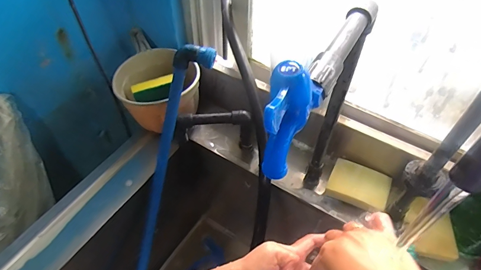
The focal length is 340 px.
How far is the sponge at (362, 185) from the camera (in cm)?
61.0
